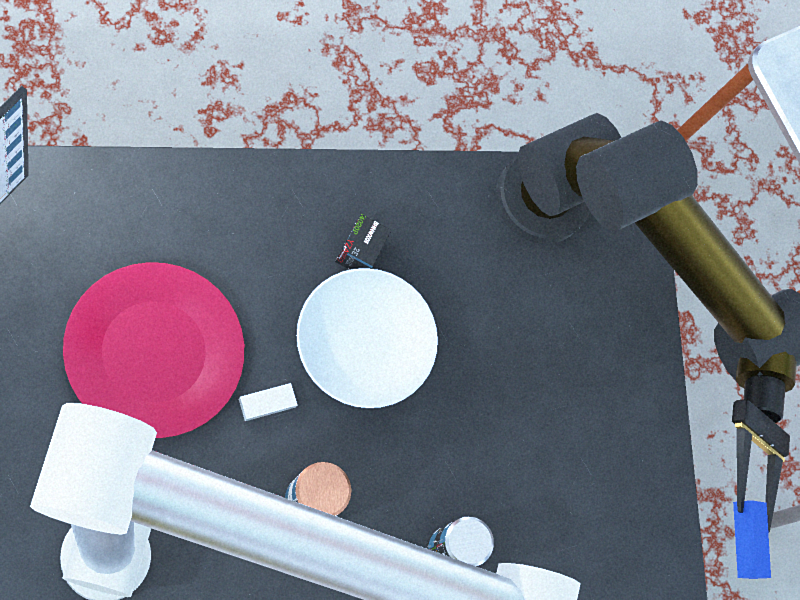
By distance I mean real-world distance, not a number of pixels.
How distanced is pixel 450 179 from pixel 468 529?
54.0 centimetres

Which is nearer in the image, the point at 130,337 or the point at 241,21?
the point at 130,337

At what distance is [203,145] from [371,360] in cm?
86.7

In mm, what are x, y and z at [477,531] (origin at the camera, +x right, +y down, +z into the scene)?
(102, 305, 2193)

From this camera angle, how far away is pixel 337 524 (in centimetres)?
160.0

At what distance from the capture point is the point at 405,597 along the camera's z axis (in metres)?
1.627

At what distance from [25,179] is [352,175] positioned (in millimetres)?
463

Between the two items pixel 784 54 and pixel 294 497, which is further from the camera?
pixel 784 54

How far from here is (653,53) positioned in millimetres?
3299

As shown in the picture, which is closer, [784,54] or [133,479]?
[133,479]

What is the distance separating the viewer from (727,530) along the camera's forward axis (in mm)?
3085

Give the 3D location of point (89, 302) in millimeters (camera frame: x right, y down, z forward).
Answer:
(-424, 3, 2269)

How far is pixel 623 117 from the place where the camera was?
325.1 centimetres

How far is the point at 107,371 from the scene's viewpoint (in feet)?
7.425

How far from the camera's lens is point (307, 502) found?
216.8 centimetres

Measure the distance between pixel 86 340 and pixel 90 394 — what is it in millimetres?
76

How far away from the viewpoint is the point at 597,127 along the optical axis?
2.281 metres
